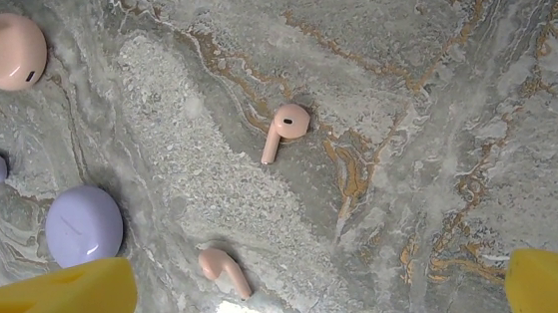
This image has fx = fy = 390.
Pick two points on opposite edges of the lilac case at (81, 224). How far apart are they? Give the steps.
Actual size ≈ 4.7 cm
Edges: (45, 233), (121, 215)
Size in pixels = √((121 - 45)² + (233 - 215)²) = 78 px
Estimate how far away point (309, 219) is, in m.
0.182
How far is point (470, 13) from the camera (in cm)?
15.7
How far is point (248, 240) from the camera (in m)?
0.195
